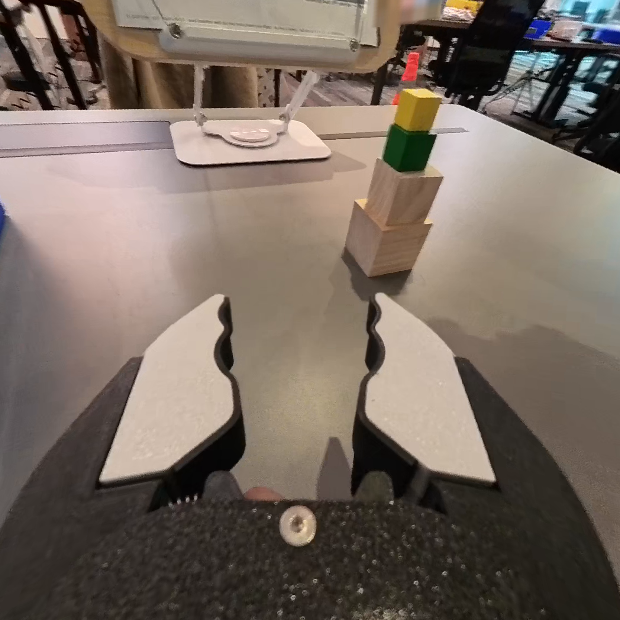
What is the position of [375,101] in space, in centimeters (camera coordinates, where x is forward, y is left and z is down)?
(266.6, -55.8, -179.9)

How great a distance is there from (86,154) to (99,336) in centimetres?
32.5

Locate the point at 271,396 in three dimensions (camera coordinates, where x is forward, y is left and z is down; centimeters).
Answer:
(19.0, 2.5, 5.6)

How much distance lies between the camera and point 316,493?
0.510 feet

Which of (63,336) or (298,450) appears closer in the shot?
(298,450)

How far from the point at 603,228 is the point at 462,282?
262mm

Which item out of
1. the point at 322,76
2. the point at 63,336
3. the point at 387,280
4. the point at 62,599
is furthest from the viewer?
the point at 322,76

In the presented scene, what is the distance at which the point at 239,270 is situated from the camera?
0.27 metres

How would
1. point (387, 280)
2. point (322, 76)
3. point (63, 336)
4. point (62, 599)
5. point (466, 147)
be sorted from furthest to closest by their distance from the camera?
1. point (322, 76)
2. point (466, 147)
3. point (387, 280)
4. point (63, 336)
5. point (62, 599)

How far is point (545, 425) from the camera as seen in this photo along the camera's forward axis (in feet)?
0.64

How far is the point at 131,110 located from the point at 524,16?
302.0cm

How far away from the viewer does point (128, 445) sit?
63mm

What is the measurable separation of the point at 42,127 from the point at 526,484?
0.65 metres

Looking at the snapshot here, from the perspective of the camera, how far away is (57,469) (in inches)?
2.31

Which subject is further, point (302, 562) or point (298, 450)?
point (298, 450)

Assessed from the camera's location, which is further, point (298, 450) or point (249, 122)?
point (249, 122)

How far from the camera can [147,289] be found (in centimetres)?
24.2

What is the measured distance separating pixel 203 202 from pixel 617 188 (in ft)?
2.05

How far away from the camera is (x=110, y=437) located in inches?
2.56

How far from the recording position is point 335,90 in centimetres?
378.8

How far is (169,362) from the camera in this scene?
0.282ft

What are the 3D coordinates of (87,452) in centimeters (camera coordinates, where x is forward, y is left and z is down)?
(6.2, 4.8, 3.1)

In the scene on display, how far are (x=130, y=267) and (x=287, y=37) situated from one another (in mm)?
286
